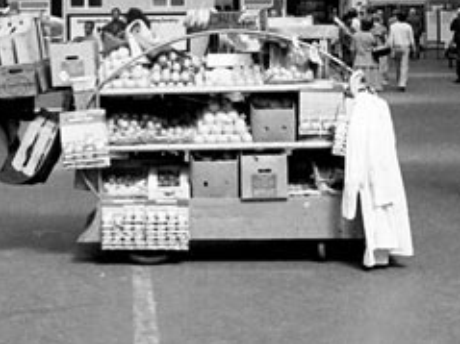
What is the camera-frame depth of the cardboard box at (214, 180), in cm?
905.1
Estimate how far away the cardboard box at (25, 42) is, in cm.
952.3
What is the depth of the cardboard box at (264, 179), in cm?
898.4
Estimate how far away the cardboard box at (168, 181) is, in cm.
904.7
